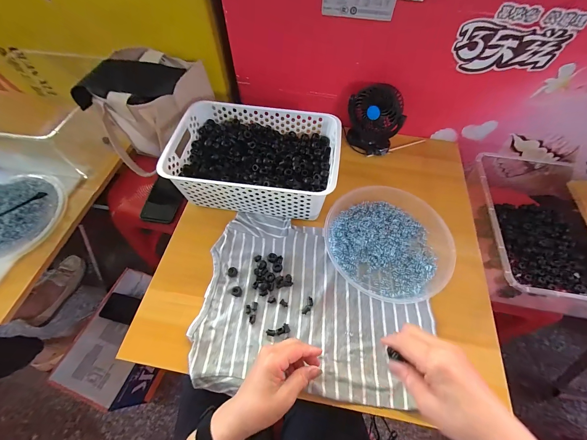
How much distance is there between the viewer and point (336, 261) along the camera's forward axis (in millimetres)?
448

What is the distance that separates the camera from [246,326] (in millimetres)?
412

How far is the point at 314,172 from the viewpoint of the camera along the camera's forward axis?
0.51 meters

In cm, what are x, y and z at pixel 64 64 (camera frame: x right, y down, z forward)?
(-67.2, -45.5, 73.9)

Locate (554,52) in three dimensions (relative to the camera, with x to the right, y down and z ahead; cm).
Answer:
(46.3, -29.8, 44.6)

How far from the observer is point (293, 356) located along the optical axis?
1.072 ft

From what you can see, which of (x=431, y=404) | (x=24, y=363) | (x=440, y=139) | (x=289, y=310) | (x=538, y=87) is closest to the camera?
(x=431, y=404)

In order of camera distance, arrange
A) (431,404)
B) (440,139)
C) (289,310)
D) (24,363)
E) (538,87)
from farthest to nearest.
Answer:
(24,363) > (440,139) > (538,87) > (289,310) > (431,404)

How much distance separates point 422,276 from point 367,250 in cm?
10.3

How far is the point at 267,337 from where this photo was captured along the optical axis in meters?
0.40

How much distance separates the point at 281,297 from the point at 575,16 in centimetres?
65.9

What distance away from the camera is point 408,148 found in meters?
0.61

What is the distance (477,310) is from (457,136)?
41.8 centimetres

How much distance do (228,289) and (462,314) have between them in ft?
1.37

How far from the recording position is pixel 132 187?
0.69 m

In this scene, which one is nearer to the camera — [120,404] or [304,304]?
[304,304]

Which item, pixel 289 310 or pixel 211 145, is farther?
pixel 211 145

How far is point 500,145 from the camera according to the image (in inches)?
24.56

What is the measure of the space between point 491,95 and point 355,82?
11.17 inches

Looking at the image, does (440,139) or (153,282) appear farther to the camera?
(440,139)

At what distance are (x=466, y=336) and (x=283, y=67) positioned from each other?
2.183 feet

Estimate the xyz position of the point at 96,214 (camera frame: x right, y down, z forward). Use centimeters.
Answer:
(-63.5, -1.7, 81.0)

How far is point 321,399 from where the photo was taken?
1.189ft
